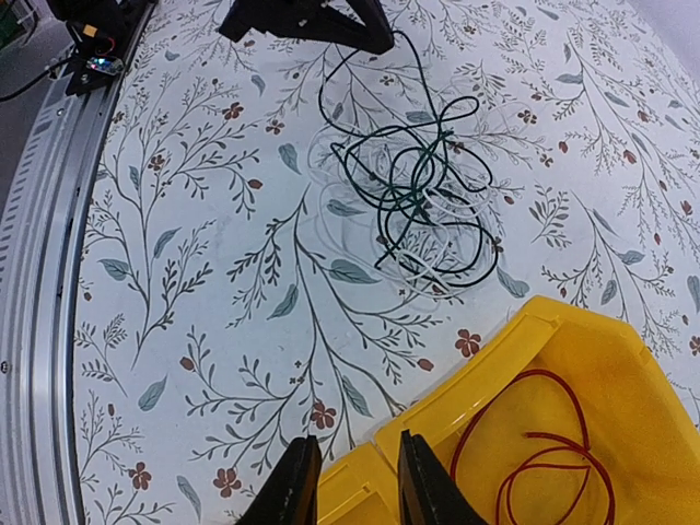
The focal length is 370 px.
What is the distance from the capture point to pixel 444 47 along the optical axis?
0.31 meters

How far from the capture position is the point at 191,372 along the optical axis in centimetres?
21.2

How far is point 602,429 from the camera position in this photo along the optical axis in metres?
0.18

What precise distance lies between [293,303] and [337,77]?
19.9cm

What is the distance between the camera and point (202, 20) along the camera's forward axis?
1.144 feet

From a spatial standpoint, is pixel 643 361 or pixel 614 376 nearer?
pixel 643 361

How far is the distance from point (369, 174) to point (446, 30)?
0.664 ft

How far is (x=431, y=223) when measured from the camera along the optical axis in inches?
9.55

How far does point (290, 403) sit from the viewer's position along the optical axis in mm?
205

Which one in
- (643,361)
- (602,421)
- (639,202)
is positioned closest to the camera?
(643,361)

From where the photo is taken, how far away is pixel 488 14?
13.14 inches

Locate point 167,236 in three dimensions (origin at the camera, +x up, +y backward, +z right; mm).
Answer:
(17, -247, -133)

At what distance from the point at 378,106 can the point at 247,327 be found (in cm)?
19.5

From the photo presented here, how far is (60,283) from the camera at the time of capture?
0.24 metres

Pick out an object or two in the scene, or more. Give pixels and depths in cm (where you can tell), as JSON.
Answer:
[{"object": "dark cable", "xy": [421, 181]}, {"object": "red cable", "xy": [556, 436]}, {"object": "bin", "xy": [613, 362], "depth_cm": 14.8}]

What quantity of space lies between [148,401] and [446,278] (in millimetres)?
209

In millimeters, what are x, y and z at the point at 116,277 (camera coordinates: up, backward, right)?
(-13, -237, -173)

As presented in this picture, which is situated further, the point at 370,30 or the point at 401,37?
the point at 401,37
